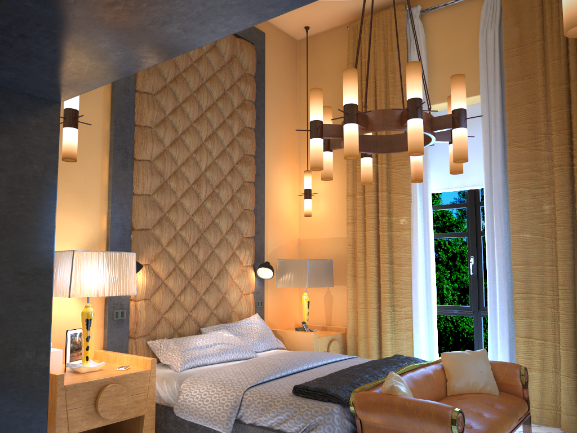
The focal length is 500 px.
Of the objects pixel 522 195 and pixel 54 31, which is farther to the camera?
pixel 522 195

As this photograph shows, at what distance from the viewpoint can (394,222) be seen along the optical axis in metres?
5.12

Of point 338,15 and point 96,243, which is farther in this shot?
point 338,15

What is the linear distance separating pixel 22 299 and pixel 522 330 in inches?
153

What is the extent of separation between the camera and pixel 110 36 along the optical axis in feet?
5.75

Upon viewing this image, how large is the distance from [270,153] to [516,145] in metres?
2.56

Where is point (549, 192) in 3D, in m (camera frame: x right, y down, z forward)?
(2.24, -0.30, 4.29)

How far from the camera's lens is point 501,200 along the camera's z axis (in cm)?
452

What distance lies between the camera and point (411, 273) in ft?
16.4

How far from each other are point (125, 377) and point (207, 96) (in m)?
2.74

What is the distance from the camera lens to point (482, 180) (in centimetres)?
500

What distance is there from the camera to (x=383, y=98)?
5.27 metres

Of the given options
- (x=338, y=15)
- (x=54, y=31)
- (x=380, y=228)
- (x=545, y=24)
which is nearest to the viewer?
(x=54, y=31)

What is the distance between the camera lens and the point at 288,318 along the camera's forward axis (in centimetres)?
580

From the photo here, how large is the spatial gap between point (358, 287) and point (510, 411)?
2171mm

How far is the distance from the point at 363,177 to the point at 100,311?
2.28m

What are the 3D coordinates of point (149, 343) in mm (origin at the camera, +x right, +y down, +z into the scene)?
(-1142, 953, 4106)

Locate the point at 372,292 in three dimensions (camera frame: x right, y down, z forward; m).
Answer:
(0.87, 0.67, 5.15)

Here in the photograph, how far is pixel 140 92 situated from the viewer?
4.25 metres

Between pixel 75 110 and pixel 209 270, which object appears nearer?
pixel 75 110

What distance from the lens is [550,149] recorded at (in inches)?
170

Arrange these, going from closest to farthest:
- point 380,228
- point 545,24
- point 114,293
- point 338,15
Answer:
point 114,293 → point 545,24 → point 380,228 → point 338,15

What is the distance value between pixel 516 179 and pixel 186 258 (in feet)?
9.98
